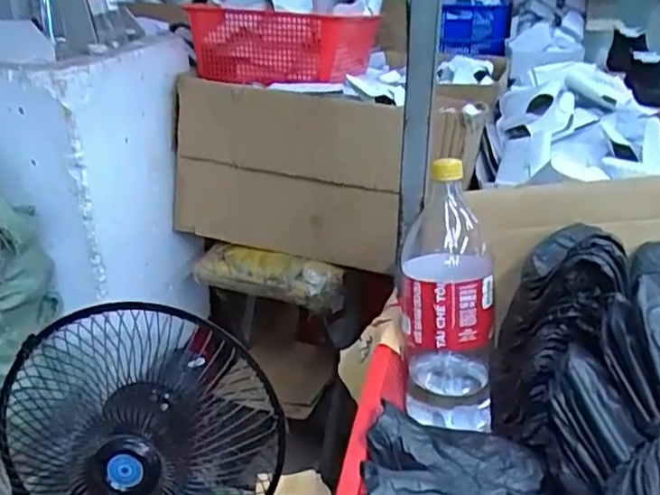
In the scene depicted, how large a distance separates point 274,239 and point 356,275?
18.8 centimetres

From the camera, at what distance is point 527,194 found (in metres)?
0.735

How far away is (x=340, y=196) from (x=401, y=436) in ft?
2.561

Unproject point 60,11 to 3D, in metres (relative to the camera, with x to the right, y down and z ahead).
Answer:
(-0.517, -0.454, 1.203)

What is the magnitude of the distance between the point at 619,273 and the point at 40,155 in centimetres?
92.1

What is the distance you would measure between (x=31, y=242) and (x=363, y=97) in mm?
688

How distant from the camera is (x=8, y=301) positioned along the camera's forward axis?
3.388 ft

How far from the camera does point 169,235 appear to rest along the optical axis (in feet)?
4.541

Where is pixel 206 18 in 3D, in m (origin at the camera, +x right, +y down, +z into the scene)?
(-0.275, -0.508, 1.405)

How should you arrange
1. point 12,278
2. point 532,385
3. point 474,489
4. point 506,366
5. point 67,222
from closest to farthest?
1. point 474,489
2. point 532,385
3. point 506,366
4. point 12,278
5. point 67,222

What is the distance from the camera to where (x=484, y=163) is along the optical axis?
1411mm

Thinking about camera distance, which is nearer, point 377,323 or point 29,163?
point 377,323

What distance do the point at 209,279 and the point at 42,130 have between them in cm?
46.6

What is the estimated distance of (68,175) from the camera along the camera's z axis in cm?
106.1

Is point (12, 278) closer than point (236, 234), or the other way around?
point (12, 278)

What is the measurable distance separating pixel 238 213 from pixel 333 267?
23.5 cm

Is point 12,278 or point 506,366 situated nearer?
point 506,366

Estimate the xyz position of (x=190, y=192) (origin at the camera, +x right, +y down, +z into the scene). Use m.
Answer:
(-0.306, -0.120, 1.383)

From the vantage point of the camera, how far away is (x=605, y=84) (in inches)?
68.41

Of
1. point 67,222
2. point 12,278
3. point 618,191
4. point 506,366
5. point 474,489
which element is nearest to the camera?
point 474,489

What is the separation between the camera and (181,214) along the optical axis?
1.427m

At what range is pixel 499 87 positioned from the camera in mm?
1652

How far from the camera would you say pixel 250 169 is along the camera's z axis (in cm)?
128.4
